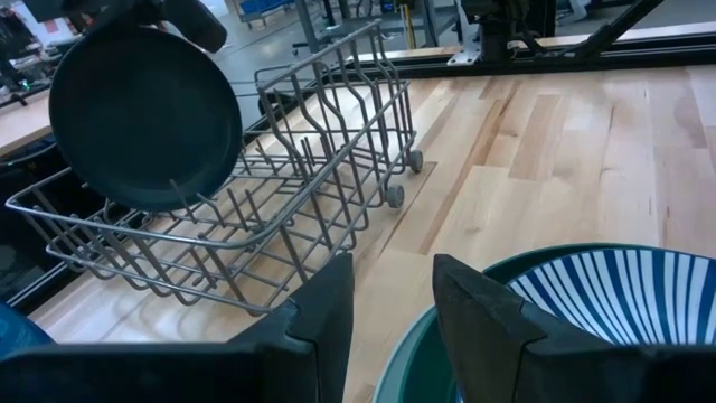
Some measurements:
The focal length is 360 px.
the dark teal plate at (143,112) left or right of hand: Left
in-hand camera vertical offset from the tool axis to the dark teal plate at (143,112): Up 19 mm
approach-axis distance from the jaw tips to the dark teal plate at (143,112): 278 mm
